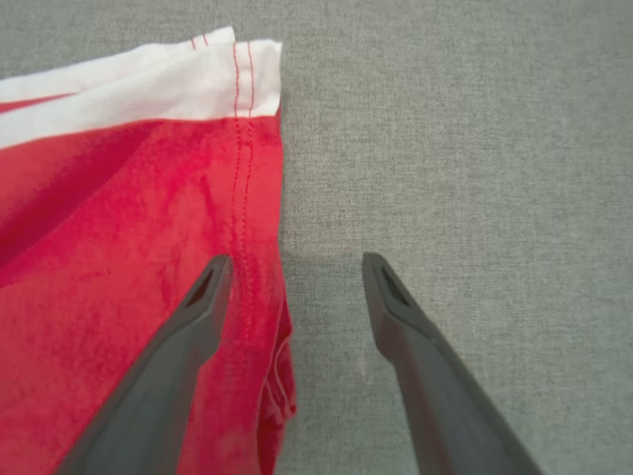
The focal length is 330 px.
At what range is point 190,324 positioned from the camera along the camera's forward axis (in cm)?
7.5

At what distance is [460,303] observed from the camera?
135mm

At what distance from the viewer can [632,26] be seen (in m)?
0.170

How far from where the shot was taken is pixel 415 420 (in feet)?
0.229

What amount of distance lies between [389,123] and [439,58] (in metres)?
0.041

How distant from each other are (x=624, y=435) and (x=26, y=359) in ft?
0.778

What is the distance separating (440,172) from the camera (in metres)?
0.141

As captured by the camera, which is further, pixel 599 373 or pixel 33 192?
pixel 599 373

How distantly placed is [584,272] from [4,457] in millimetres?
230

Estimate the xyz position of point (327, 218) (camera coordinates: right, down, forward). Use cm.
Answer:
(0.4, -0.8, 13.2)

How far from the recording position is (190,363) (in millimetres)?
71

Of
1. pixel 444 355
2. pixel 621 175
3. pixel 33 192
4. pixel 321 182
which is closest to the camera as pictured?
pixel 444 355

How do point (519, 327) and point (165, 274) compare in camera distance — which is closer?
point (165, 274)

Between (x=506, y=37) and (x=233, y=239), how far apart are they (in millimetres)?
158

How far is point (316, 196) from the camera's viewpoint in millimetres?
133

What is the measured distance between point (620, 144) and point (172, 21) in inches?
8.33

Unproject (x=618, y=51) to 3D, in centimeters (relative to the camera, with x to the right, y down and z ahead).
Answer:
(14.9, -9.2, 16.5)

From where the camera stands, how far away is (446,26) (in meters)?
0.154

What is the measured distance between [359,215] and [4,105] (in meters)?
0.145

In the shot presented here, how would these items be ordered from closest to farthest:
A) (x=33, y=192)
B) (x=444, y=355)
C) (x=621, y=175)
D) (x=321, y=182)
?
1. (x=444, y=355)
2. (x=33, y=192)
3. (x=321, y=182)
4. (x=621, y=175)

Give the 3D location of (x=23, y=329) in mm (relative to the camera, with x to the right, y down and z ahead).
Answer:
(-104, 33, 103)

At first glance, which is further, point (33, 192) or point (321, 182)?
point (321, 182)

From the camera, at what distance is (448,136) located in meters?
0.144
